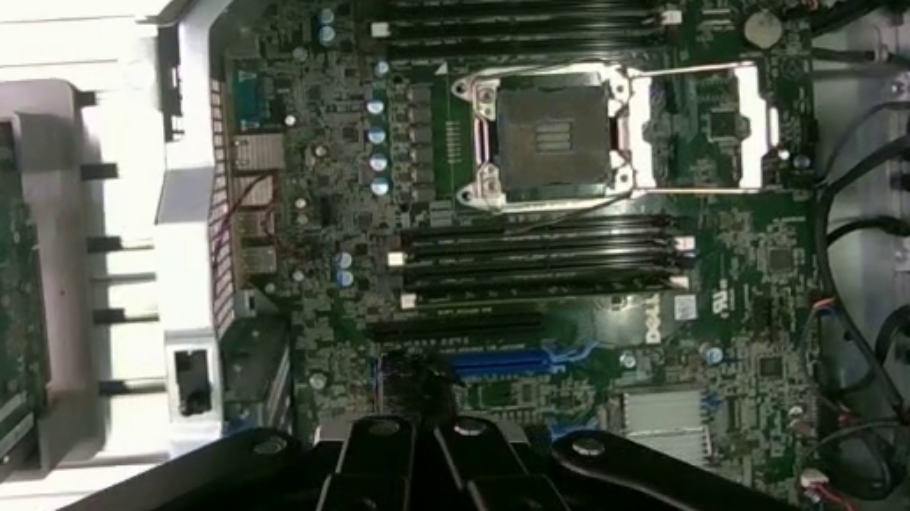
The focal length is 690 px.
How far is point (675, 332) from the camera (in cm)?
36.7
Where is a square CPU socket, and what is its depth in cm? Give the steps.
Pixel: (552, 130)
Edge pixels: (497, 139), (608, 130)
Apparent span = sqrt((608 - 497)**2 + (139 - 130)**2) = 111 px
Real span ~ 5.8 cm
Distance from the camera = focal length * real span / apparent span = 690 * 5.8 / 111 = 36.1 cm
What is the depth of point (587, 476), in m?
0.096
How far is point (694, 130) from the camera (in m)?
0.363
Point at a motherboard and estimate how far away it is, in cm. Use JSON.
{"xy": [533, 178], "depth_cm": 36.0}
